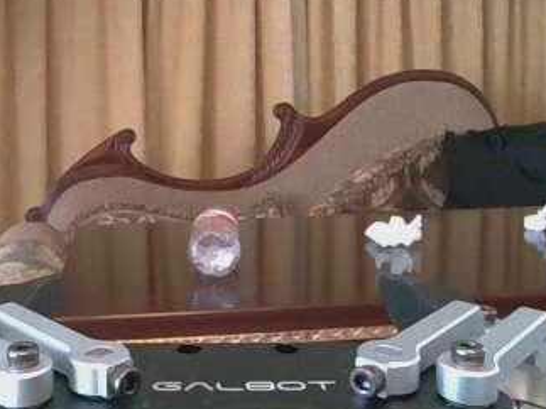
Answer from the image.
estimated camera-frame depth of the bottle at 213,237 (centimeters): 82.4
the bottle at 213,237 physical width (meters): 0.061
